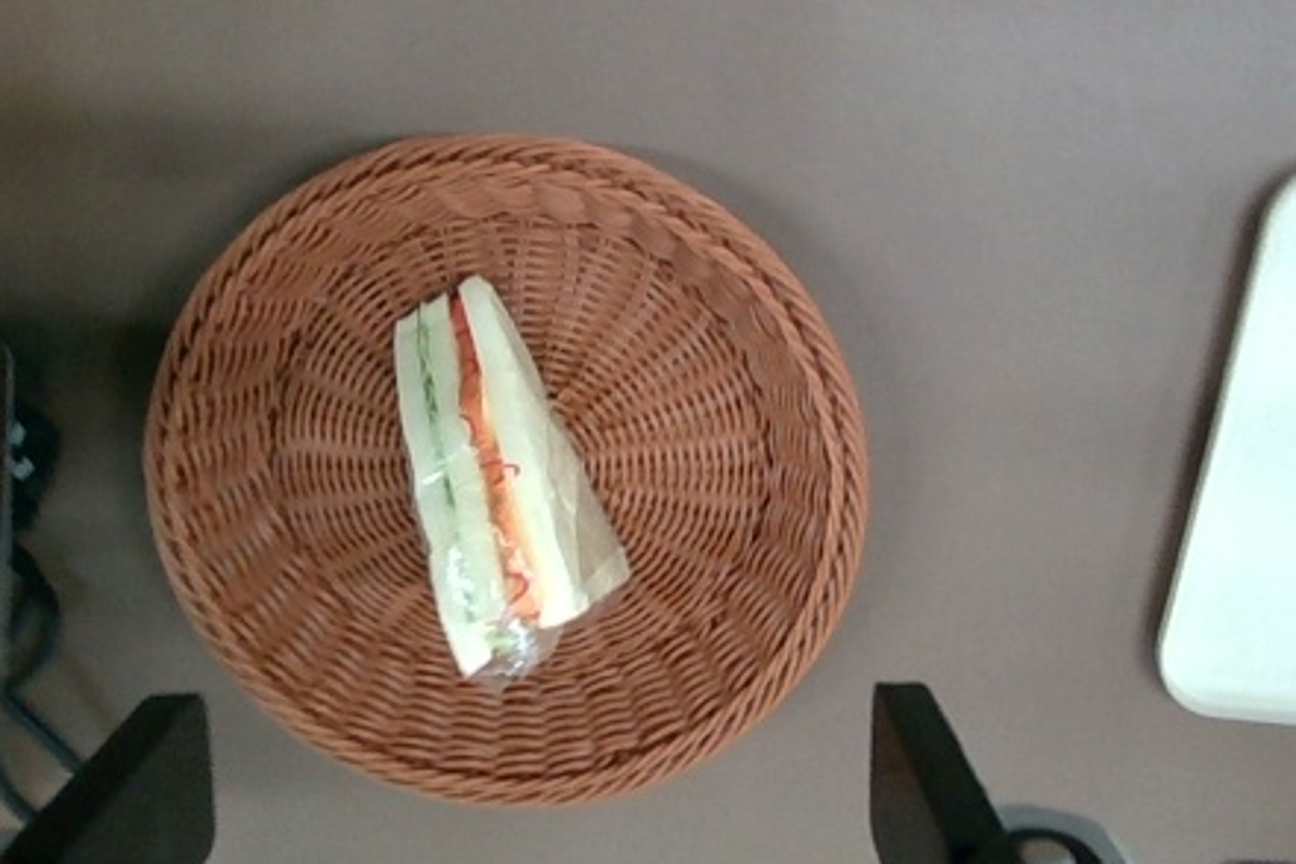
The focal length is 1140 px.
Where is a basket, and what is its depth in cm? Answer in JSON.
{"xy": [730, 577], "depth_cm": 52.3}
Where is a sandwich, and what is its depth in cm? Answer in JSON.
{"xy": [498, 483], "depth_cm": 41.9}
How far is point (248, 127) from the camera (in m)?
0.476
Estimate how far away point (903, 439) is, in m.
0.517
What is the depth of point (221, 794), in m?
0.559
